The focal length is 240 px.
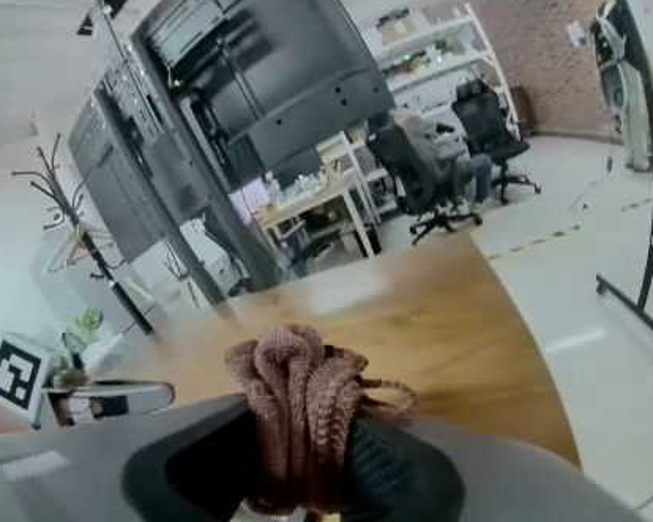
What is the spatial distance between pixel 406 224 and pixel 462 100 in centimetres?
146.2

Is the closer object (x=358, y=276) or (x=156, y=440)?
(x=156, y=440)

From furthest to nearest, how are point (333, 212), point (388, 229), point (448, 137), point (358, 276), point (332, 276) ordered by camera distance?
point (333, 212), point (388, 229), point (448, 137), point (332, 276), point (358, 276)

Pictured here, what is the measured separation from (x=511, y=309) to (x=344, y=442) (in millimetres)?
235

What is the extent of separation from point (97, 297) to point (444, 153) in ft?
8.901

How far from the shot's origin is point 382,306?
0.325 m

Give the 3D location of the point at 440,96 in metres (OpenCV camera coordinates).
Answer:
(1.475, -2.069, 2.622)

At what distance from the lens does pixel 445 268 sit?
337 millimetres

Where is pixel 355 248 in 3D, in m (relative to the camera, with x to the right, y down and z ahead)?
(0.315, -0.136, 2.569)

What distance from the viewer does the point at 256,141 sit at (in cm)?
54.7

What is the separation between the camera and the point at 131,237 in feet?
2.581

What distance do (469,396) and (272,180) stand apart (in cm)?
311.6

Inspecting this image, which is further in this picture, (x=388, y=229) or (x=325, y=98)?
(x=388, y=229)

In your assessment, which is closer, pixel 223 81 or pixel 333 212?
pixel 223 81

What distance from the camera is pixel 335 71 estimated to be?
472 millimetres

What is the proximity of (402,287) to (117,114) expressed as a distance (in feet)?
2.861

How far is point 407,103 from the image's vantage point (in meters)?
2.729

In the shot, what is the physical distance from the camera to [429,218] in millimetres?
2183

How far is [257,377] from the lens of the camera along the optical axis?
0.284 feet

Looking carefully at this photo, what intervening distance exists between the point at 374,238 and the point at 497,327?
2.191 meters

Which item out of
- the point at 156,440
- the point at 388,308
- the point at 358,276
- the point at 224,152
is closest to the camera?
the point at 156,440

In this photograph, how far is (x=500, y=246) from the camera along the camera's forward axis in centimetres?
155.8

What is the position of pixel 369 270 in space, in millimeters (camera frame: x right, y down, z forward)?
(80, 17, 435)
